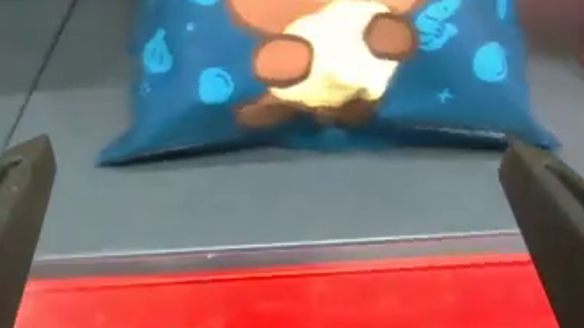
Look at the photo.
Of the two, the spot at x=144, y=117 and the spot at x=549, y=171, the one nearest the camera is the spot at x=549, y=171.
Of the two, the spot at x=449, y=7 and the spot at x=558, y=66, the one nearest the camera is the spot at x=449, y=7.
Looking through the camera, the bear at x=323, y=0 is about 230 mm away.
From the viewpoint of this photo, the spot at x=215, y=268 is 228 mm away.
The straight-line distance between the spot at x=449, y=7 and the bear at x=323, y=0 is 50 mm.
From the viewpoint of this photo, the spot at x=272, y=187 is 257 mm away.
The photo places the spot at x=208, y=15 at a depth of 232 mm.
